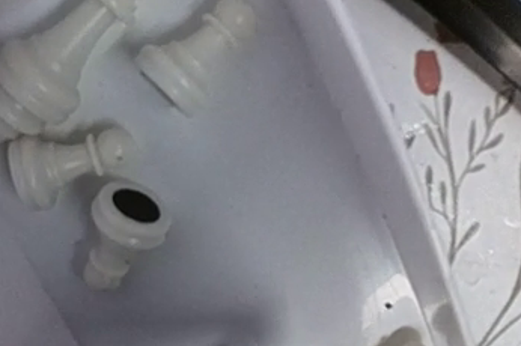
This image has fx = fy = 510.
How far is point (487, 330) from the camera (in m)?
0.106
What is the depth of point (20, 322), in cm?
9.7
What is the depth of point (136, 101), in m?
0.106
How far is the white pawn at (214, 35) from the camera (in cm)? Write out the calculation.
Actual size ~ 2.4 cm
Edges: (161, 89), (247, 3)
Size in the image = sqrt((247 - 161)**2 + (89 - 3)**2) = 122 px
Depth = focal length * actual size / size in the image = 510 * 2.4 / 122 = 10.0 cm
